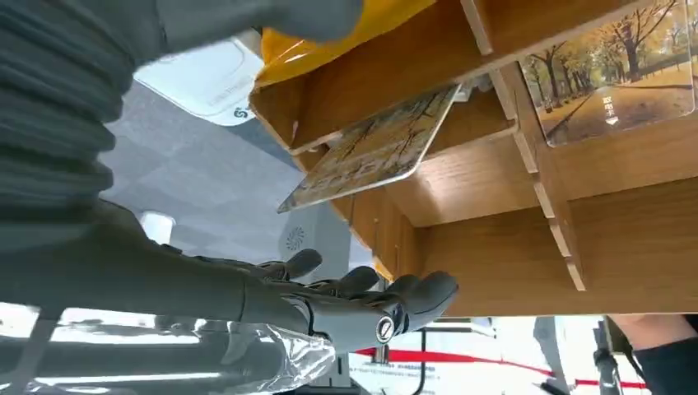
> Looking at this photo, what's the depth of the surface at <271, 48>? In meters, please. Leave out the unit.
0.162
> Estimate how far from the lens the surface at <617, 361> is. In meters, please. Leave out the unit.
1.546
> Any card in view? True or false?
True.
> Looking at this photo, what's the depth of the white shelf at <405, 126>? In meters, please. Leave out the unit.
Not in frame.
